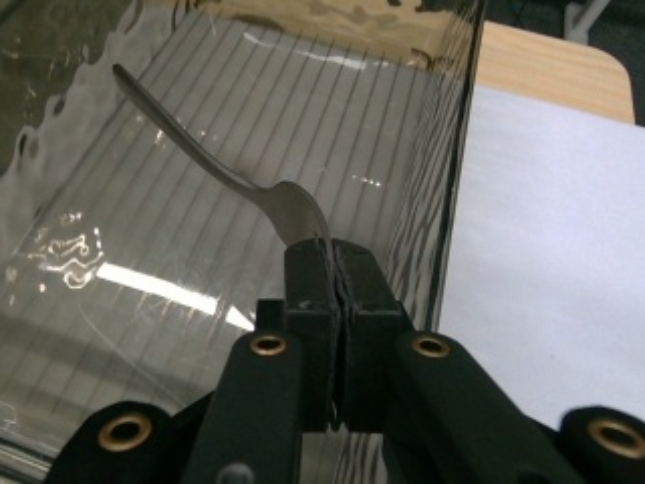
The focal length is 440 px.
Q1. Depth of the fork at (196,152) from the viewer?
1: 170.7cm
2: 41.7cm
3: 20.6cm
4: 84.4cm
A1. 3

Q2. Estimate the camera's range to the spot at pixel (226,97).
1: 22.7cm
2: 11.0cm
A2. 1

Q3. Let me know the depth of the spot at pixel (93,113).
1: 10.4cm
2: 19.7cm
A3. 2

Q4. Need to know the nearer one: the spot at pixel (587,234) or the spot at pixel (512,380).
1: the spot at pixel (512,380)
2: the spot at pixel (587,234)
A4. 1

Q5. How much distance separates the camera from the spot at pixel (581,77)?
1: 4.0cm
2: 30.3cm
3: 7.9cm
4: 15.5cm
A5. 2

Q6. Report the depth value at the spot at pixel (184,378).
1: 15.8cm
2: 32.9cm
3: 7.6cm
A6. 1

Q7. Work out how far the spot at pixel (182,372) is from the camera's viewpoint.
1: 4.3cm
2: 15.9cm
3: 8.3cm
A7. 2

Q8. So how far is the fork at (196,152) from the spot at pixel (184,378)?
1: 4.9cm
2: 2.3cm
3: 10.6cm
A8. 3

